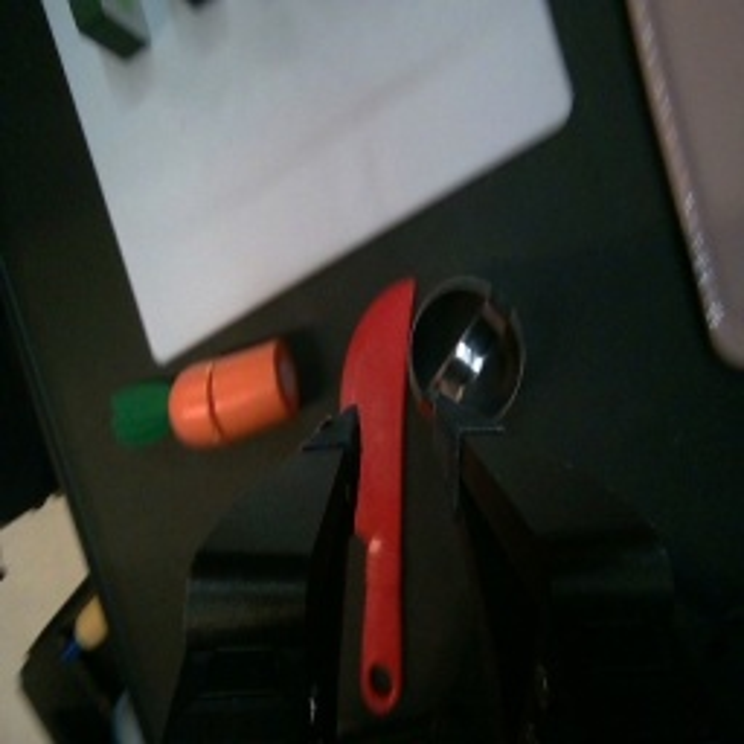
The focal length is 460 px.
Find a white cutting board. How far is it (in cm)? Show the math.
Position in the image: (251, 146)
Endpoints: (102, 182), (555, 42)
Apparent span = sqrt((555 - 102)^2 + (182 - 42)^2) = 474 px
Actual span: about 28.3 cm
Distance from the camera = focal length * actual span / apparent span = 460 * 28.3 / 474 = 27.5 cm
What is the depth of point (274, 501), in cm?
9.0
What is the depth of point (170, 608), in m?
0.321
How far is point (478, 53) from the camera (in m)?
0.234
